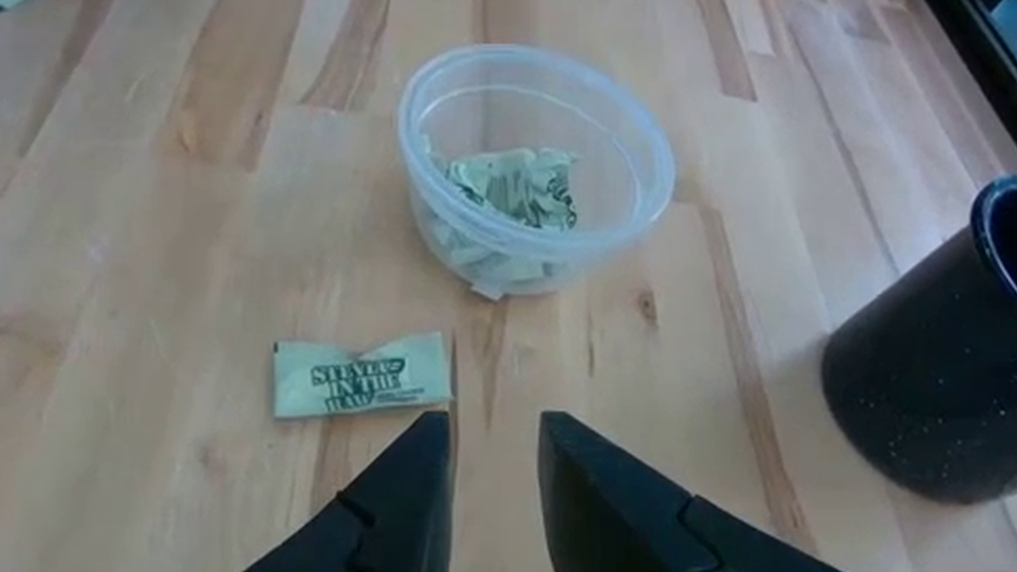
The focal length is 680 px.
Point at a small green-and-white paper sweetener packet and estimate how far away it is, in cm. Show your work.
Location: (330, 380)
Opposite edges: (274, 381), (449, 369)
Apparent size = √((449 - 274)² + (381 - 369)²) = 175 px
Real size ≈ 6.2 cm
Distance from the camera = focal length × real size / apparent size = 680 × 6.2 / 175 = 24.1 cm
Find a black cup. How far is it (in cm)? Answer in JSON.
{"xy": [972, 364], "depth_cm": 22.1}
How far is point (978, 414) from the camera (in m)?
0.227
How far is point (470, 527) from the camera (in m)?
0.221
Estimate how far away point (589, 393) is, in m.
0.259
